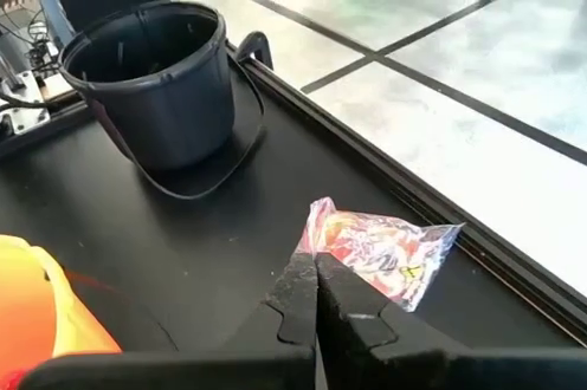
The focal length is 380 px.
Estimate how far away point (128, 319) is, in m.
0.339
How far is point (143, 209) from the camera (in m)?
0.425
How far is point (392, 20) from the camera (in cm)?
242.5
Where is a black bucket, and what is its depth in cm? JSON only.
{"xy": [144, 63], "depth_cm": 49.1}
